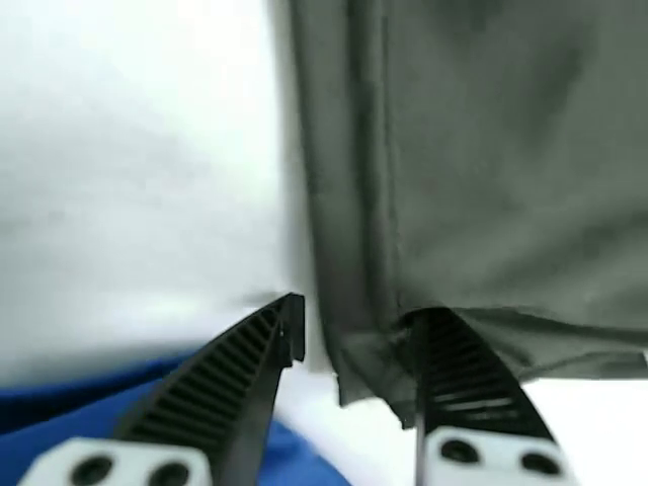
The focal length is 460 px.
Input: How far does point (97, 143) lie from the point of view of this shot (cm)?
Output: 10.4 cm
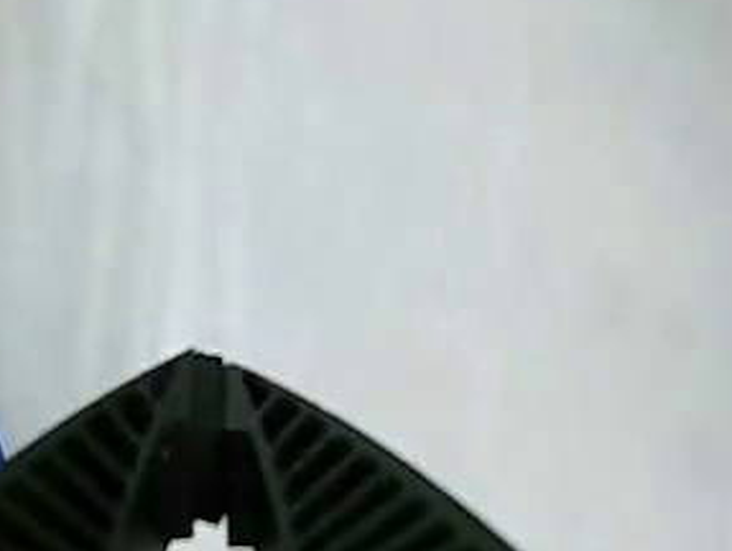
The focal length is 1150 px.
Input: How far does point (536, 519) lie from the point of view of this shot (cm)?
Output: 21.3 cm
